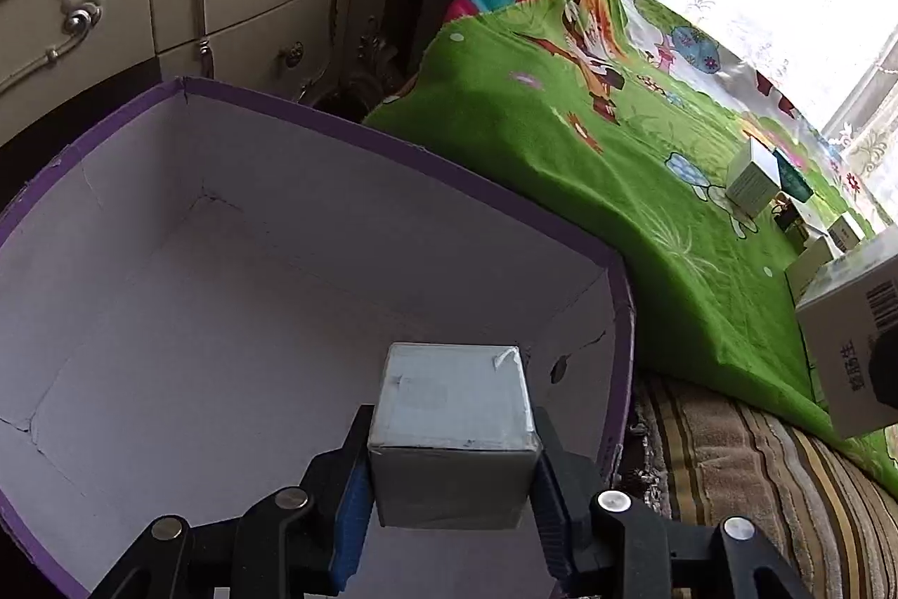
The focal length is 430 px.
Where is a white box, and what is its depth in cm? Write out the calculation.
Location: (455, 447)
Edge pixels: (370, 434), (538, 439)
Size in pixels = √((538 − 370)² + (439 − 434)²) = 168 px
Physical size ≈ 3.9 cm
Depth = focal length × physical size ÷ size in pixels = 430 × 3.9 ÷ 168 = 10.0 cm
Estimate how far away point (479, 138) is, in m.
0.22
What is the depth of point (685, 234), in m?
0.26
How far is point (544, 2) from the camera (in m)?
0.35
